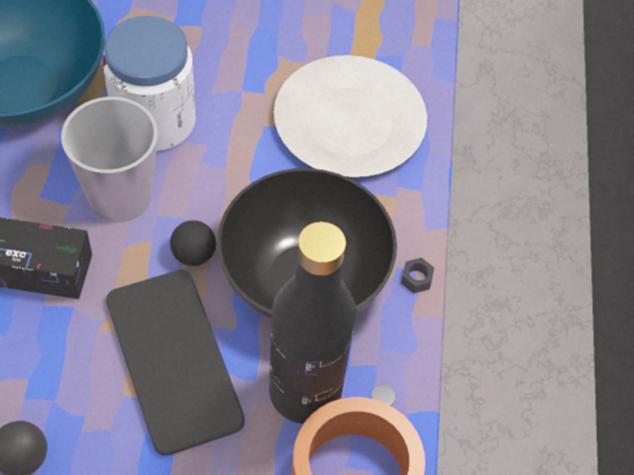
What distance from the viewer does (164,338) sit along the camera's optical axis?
92.8 centimetres

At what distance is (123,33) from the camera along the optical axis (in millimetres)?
970

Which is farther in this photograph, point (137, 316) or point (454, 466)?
point (454, 466)

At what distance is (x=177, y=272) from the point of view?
962 mm

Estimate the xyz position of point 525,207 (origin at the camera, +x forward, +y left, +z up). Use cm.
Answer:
(178.1, -33.1, 4.8)

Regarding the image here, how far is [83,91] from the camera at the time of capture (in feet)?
3.31

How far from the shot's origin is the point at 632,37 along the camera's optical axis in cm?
164.0

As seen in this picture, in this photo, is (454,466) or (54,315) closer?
(54,315)

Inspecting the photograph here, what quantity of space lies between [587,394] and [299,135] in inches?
30.35

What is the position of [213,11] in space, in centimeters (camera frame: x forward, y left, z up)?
(113.3, 10.4, 22.8)

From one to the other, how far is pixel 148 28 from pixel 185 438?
355 millimetres

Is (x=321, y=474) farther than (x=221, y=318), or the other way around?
(x=221, y=318)

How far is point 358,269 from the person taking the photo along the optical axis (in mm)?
970

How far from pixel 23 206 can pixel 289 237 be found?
239mm

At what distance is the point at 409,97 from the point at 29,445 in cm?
47.9

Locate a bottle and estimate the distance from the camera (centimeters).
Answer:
(311, 328), 77.5 centimeters

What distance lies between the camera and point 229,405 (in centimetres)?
90.0

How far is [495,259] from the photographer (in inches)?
67.98

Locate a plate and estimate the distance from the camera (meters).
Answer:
[350, 116], 1.067 meters
